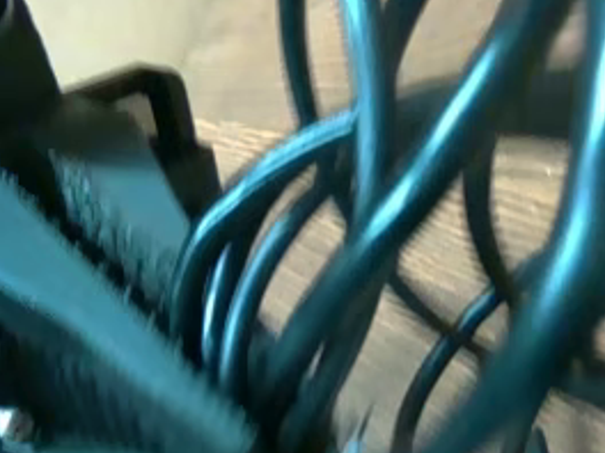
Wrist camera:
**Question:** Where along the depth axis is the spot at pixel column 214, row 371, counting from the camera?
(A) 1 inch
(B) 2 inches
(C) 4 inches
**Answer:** (C) 4 inches

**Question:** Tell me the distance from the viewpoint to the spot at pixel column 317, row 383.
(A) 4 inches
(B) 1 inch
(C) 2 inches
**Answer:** (A) 4 inches

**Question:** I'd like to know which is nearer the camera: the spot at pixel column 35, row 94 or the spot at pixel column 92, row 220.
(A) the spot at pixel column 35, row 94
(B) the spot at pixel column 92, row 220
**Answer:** (B) the spot at pixel column 92, row 220

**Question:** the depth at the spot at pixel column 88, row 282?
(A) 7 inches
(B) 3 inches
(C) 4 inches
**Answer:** (C) 4 inches

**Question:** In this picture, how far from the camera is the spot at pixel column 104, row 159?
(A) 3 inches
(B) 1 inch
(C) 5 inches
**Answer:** (C) 5 inches

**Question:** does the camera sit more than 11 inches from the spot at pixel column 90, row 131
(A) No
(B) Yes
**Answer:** (A) No

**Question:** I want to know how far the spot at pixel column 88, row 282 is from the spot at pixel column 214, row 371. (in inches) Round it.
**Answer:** 1 inch

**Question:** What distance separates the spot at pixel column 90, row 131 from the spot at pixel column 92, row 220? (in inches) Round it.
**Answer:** 1 inch

